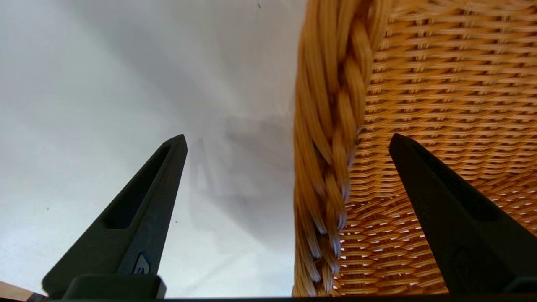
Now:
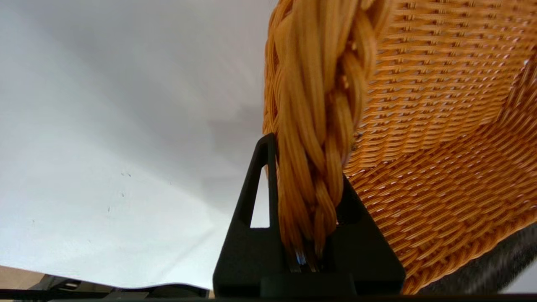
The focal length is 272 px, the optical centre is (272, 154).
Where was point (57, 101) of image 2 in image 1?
[127, 147]
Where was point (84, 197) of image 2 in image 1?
hidden
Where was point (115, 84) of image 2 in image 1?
[187, 136]
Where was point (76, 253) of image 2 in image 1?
hidden
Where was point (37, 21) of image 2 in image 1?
[128, 71]
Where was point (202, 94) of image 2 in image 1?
[273, 154]
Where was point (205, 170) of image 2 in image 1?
[257, 228]
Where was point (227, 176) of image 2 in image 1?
[277, 236]
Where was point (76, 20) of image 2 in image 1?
[165, 72]
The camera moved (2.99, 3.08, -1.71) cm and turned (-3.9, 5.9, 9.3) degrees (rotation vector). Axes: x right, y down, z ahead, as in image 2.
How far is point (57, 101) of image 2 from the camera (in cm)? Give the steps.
In image 1: (127, 147)
Lens distortion: small
Corrected for the turn = (127, 147) rotated by (3.9, -5.9, -9.3) degrees = (88, 155)
Disparity in y = 155 - 101 = 54 px
Pixels from centre = 155 - 154 = 1 px
Depth = (focal length * move down - pixels from centre * move ahead) / disparity = (272 * 3.08 - 1 * (-1.71)) / 54 = (837.76 - (-1.71)) / 54 = 839.47 / 54 = 15.5 cm
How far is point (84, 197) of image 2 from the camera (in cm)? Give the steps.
In image 1: hidden, so can't triangulate
Estimated depth ~ 19.2 cm
